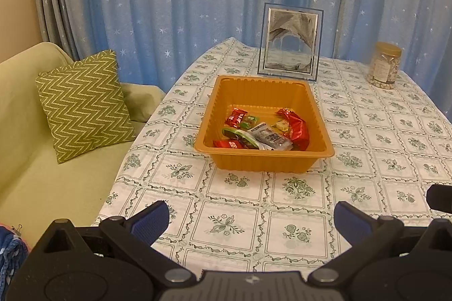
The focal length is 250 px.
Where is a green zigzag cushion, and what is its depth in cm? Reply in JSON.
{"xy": [85, 104], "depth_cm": 83.6}
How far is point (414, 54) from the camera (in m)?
0.937
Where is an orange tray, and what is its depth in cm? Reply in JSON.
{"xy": [321, 145], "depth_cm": 40.4}
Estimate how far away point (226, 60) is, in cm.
82.1
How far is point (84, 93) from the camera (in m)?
0.828
